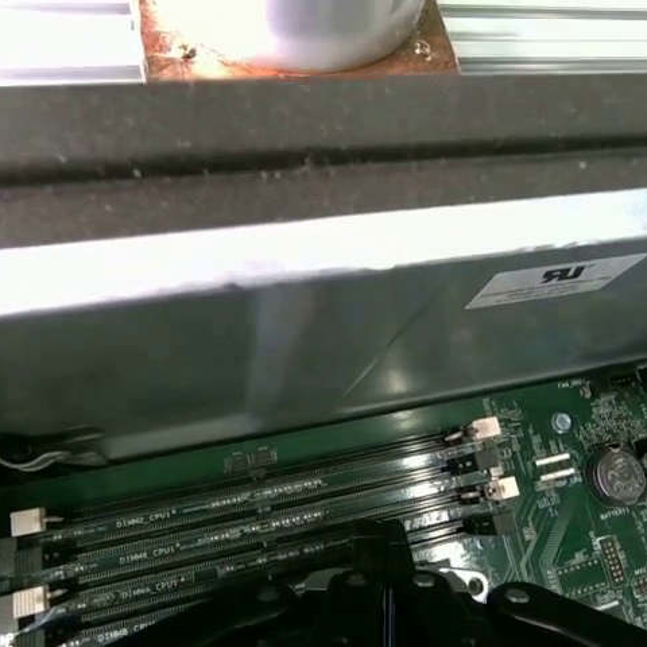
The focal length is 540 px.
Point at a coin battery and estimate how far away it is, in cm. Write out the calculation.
Position in the image: (612, 472)
Endpoints: (601, 448), (630, 505)
Span in the image = √((630 − 601)² + (505 − 448)²) = 64 px
Actual span ≈ 2.2 cm
Depth = focal length × actual span ÷ span in the image = 540 × 2.2 ÷ 64 = 18.6 cm
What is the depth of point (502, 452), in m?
0.198
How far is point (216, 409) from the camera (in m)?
0.143
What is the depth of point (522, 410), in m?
0.206
